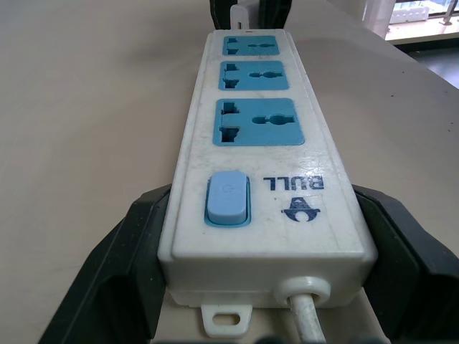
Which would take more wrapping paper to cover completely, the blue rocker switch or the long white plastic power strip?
The long white plastic power strip.
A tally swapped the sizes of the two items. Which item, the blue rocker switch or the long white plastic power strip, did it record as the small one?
The long white plastic power strip.
